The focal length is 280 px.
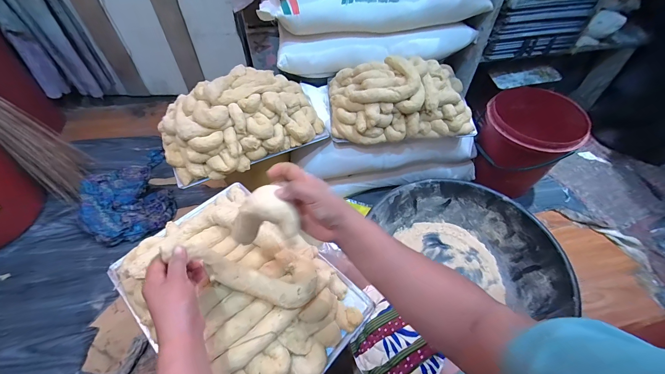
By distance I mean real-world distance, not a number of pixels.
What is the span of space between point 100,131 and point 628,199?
2.17m

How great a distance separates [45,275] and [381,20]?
1.34 m

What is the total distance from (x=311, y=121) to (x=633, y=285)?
3.724 feet

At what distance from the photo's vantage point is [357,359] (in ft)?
1.69

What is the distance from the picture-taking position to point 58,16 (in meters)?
1.09

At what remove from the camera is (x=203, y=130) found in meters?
0.73

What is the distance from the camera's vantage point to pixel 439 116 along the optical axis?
2.731 feet

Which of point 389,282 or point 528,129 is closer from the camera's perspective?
point 389,282

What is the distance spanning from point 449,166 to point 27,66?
167.7cm

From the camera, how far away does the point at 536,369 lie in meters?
0.24

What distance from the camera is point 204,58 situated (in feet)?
4.22

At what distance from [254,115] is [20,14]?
1.02 m

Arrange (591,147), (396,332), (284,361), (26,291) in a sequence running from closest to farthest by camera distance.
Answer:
1. (284,361)
2. (396,332)
3. (26,291)
4. (591,147)

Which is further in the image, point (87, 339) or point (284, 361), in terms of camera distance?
point (87, 339)

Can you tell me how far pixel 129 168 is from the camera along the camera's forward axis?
3.705ft

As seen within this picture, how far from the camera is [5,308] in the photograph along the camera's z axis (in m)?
0.82

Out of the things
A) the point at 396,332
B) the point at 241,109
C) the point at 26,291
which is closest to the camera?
the point at 396,332

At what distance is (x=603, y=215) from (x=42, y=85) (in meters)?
2.23

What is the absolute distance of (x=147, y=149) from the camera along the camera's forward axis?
3.968ft

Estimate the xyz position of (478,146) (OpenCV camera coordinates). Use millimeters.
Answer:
(526, -145, 1009)

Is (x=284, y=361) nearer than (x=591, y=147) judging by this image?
Yes

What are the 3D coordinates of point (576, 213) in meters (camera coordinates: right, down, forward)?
(0.854, 0.094, 0.979)

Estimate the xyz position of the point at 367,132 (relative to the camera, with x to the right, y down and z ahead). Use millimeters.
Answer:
(102, -161, 826)
